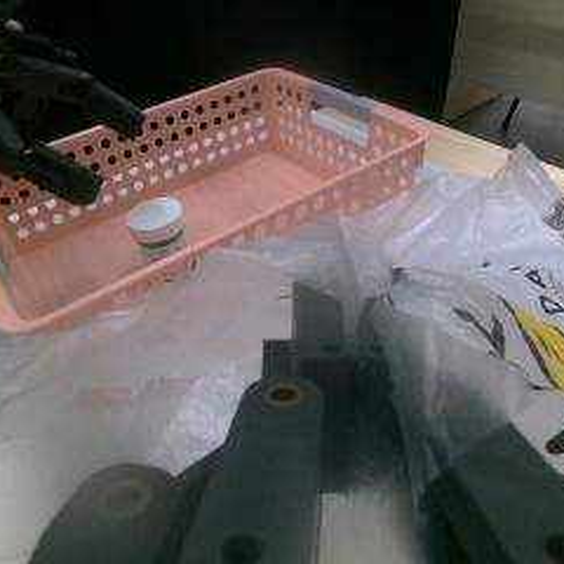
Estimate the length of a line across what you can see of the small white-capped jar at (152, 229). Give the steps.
True size: about 3.5 cm
Edges: (135, 238), (182, 216)
Apparent size = sqrt((182 - 135)^2 + (238 - 216)^2) = 52 px
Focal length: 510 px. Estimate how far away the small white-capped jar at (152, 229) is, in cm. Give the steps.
Distance = focal length * true size / apparent size = 510 * 3.5 / 52 = 34.3 cm
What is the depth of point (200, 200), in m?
0.471
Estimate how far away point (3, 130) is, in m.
0.263
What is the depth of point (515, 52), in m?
1.485
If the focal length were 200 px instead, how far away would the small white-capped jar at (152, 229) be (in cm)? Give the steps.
Distance = focal length * true size / apparent size = 200 * 3.5 / 52 = 13.5 cm
